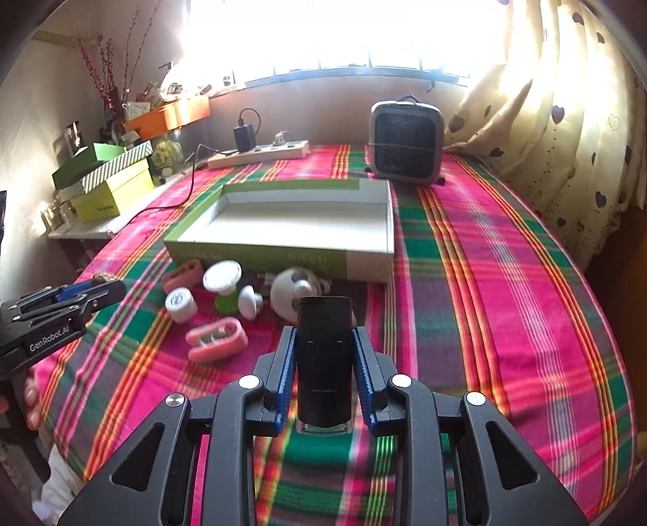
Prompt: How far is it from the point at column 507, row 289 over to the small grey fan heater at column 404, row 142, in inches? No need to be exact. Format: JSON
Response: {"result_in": 10}

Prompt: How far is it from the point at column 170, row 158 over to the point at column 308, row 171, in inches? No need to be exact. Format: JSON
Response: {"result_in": 18}

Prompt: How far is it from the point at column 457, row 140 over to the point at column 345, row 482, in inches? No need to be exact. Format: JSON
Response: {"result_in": 27}

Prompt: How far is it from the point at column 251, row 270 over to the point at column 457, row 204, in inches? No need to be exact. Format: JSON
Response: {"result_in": 12}

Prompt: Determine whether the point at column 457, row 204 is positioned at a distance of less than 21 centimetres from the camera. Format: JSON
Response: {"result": false}

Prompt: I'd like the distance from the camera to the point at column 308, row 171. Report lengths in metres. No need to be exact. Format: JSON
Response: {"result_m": 0.44}

